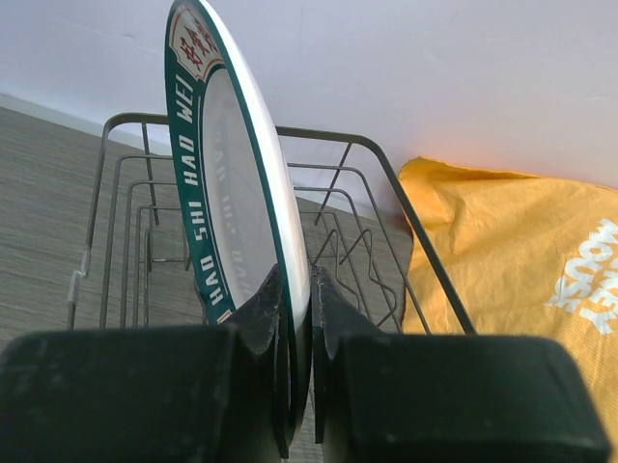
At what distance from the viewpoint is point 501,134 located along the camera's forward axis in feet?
1.366

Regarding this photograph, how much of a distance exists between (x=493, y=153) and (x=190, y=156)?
1.153 ft

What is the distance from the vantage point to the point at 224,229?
23.9 cm

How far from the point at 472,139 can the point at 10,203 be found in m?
0.473

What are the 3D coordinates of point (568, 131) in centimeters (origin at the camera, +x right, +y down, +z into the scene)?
(28.0, -10.8, 40.6)

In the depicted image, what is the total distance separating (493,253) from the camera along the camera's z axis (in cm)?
39.1

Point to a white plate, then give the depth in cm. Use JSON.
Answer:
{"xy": [241, 164], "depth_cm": 20.9}

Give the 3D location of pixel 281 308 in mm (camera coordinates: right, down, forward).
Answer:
(-8, 20, 100)

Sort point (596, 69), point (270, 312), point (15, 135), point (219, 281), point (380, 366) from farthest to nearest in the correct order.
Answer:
1. point (15, 135)
2. point (596, 69)
3. point (219, 281)
4. point (270, 312)
5. point (380, 366)

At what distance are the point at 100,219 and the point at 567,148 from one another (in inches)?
19.68

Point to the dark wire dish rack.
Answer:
[126, 193]

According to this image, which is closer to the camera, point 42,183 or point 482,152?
point 42,183

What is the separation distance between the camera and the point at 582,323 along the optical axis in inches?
11.92

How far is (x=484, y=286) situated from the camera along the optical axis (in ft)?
1.229

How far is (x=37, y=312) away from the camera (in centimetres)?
29.5

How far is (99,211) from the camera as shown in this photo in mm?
367

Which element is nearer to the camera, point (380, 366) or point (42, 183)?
point (380, 366)

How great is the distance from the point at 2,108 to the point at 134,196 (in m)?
0.183

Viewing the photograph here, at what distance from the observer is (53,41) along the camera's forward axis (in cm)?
39.3
